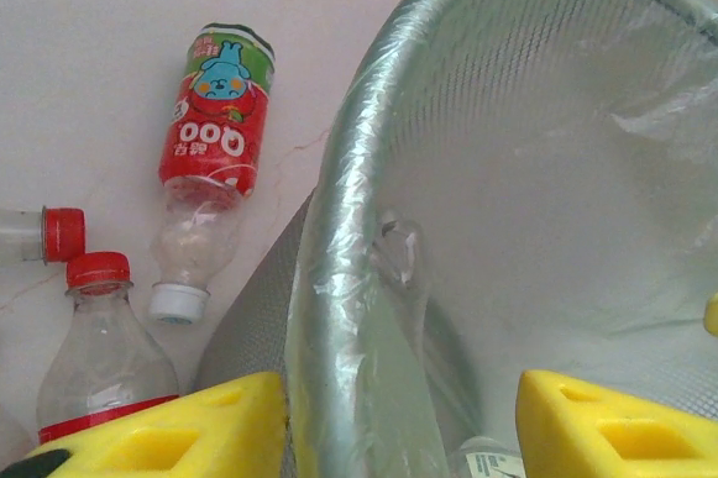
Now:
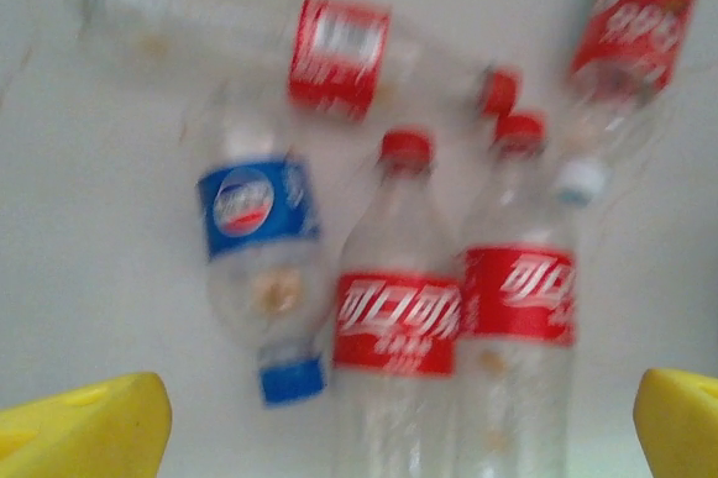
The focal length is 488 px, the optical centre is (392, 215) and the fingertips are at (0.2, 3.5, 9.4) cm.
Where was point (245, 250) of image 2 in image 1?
out of view
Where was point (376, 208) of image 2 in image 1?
out of view
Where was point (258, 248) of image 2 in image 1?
out of view
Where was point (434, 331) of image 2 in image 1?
out of view
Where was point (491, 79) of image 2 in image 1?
[47, 223]
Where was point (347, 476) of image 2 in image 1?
out of view
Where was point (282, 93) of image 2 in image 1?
out of view
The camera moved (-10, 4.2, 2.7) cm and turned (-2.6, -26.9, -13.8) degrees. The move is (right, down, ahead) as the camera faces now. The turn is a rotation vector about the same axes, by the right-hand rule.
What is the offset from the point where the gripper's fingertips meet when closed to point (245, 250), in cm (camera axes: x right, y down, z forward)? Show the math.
In image 1: out of view, so can't triangulate
Estimated depth ≈ 22.3 cm
Right of the camera = (x − centre x) × depth / focal length = (245 − 392) × 22.3 / 488 = -6.7 cm
Down from the camera = (y − centre y) × depth / focal length = (250 − 215) × 22.3 / 488 = 1.6 cm
Offset = (right, down, depth) − fingertips = (-6.7, 1.6, 22.3) − (0.2, 3.5, 9.4) = (-6.9, -1.9, 12.9) cm
If I closed now, would that point be between the fingertips? no
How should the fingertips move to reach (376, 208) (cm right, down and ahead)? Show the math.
In image 1: out of view, so can't triangulate
Estimated depth ≈ 26.2 cm
Right of the camera = (x − centre x) × depth / focal length = (376 − 392) × 26.2 / 488 = -0.9 cm
Down from the camera = (y − centre y) × depth / focal length = (208 − 215) × 26.2 / 488 = -0.4 cm
Offset = (right, down, depth) − fingertips = (-0.9, -0.4, 26.2) − (0.2, 3.5, 9.4) = (-1.1, -3.9, 16.8) cm
If I closed now, would that point be between the fingertips? no
